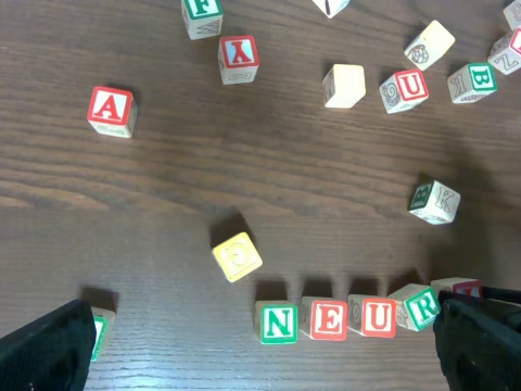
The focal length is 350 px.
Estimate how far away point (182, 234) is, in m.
0.303
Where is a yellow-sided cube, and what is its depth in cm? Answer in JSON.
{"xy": [236, 254], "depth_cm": 27.9}
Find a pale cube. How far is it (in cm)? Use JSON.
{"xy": [434, 41], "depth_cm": 34.8}
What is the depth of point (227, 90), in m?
0.331
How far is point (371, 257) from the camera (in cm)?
33.3
